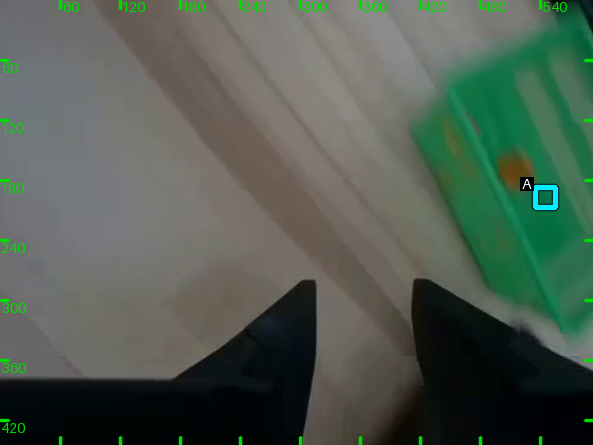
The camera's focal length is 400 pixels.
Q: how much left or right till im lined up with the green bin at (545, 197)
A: Right: 5.5 inches
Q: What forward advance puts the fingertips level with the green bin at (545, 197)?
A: 6.6 inches
